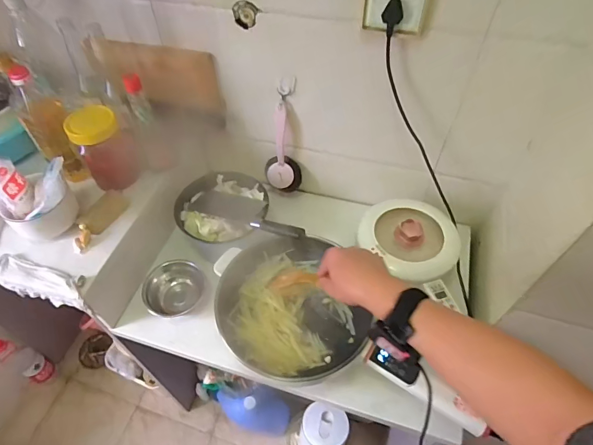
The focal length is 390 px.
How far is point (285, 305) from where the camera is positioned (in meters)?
0.770

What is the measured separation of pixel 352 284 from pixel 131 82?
54.4cm

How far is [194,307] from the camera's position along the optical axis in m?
0.849

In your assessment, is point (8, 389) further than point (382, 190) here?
Yes

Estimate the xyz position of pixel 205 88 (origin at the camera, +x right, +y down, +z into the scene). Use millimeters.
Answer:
(-184, -270, 783)

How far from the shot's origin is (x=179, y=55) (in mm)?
757

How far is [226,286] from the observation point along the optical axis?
72.4cm

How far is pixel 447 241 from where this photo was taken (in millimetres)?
809

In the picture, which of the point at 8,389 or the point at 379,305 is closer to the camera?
the point at 379,305

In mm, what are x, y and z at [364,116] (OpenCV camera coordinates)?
(134, -211, 787)

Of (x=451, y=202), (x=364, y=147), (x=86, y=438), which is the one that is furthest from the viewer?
(x=86, y=438)

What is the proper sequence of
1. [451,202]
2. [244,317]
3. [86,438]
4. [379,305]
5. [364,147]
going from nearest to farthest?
[379,305] → [244,317] → [364,147] → [451,202] → [86,438]

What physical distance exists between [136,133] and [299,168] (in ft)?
1.250

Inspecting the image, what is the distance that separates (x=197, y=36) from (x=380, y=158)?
0.449 meters

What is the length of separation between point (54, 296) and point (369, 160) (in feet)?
2.294

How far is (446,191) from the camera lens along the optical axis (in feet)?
3.504

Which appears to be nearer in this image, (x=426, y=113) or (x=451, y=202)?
(x=426, y=113)

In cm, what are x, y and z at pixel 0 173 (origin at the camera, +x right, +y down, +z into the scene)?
(-53.3, -8.9, 67.8)

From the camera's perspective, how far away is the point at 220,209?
34.82 inches

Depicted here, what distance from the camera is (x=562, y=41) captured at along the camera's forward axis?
2.177 feet

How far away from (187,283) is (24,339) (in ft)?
3.140

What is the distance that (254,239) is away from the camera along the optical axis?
2.631 ft

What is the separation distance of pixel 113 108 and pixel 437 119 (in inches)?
25.75
